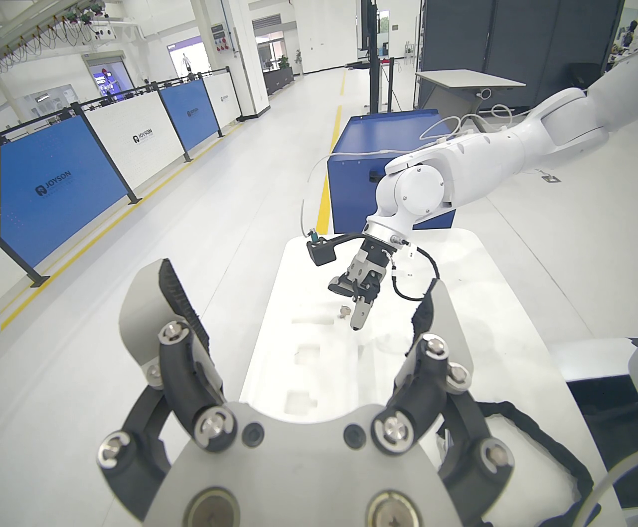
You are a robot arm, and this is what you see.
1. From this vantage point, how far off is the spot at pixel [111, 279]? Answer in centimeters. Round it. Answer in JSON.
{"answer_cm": 186}
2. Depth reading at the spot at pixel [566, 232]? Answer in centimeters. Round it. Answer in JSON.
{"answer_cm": 148}
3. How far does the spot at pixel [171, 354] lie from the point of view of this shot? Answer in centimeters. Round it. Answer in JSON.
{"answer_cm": 8}
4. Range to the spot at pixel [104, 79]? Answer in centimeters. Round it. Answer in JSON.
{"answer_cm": 476}
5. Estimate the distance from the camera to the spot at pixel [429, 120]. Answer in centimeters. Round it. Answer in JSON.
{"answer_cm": 98}
